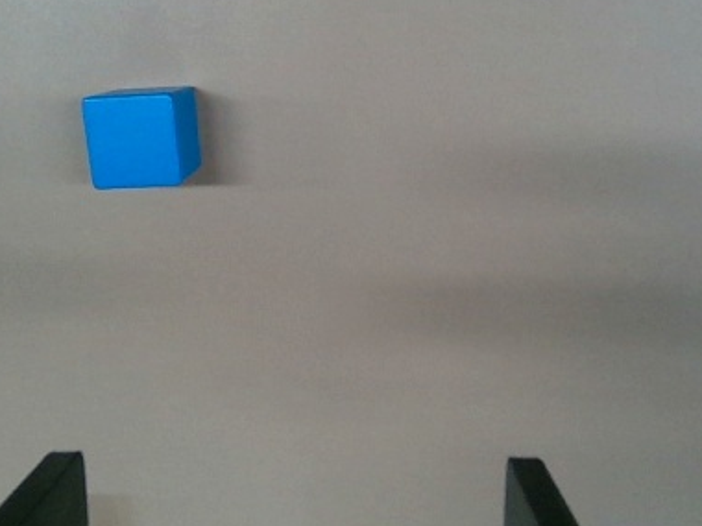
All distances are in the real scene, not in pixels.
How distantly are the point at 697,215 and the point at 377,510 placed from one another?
284 millimetres

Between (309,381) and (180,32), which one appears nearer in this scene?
(180,32)

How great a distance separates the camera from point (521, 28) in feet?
1.290

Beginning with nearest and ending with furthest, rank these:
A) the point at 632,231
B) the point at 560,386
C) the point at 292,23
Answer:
1. the point at 292,23
2. the point at 632,231
3. the point at 560,386

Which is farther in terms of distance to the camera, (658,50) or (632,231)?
(632,231)

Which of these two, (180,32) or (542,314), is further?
(542,314)

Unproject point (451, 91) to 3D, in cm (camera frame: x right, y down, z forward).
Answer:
(5.8, -9.9, 40.6)

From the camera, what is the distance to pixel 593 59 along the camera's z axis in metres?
0.398

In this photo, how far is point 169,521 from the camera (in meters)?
0.507

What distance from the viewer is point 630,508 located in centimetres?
49.5

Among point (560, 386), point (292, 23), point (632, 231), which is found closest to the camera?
point (292, 23)

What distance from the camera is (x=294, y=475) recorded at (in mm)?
492

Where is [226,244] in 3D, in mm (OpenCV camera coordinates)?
(-76, -12, 439)

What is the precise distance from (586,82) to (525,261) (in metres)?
0.112

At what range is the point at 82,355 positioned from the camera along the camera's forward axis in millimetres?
466

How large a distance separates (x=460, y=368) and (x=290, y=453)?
0.128 meters

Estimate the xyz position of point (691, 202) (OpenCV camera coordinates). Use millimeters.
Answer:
(204, -37, 424)

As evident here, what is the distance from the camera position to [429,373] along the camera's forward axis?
18.29 inches

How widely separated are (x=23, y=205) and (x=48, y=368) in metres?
0.110

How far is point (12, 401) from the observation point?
479 mm

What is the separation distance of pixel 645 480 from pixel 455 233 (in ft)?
0.718

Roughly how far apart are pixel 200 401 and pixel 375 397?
11.5cm

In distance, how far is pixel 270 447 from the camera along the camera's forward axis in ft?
1.592
